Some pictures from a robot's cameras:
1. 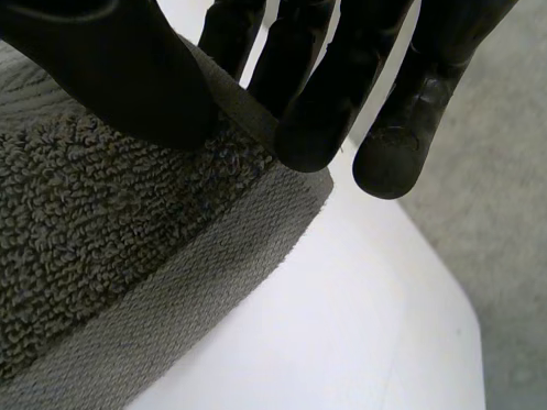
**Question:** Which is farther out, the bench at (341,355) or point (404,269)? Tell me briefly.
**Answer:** My answer is point (404,269).

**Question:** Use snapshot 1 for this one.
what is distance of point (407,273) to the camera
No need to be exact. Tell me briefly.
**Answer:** Close to 461 millimetres.

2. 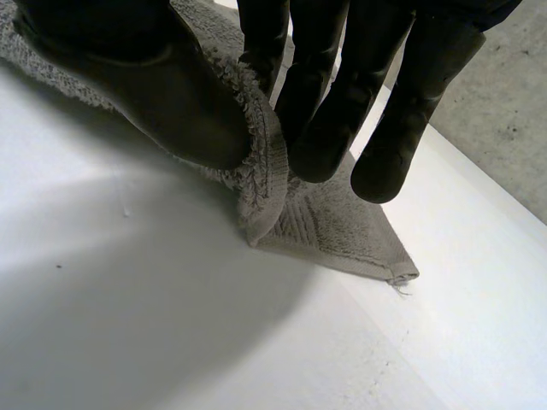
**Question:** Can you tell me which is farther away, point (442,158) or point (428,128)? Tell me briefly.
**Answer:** Point (428,128) is the more distant one.

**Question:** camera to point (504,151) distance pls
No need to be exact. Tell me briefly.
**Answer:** Estimated at 562 millimetres.

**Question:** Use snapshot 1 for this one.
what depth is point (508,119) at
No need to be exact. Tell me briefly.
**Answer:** About 503 millimetres.

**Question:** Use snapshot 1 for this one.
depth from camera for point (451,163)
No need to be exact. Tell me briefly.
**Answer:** 539 millimetres or so.

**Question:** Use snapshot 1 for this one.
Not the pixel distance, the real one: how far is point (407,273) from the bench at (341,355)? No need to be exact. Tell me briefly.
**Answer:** Roughly 200 millimetres.

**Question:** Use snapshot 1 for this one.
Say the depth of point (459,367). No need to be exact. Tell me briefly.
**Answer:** About 434 millimetres from the camera.

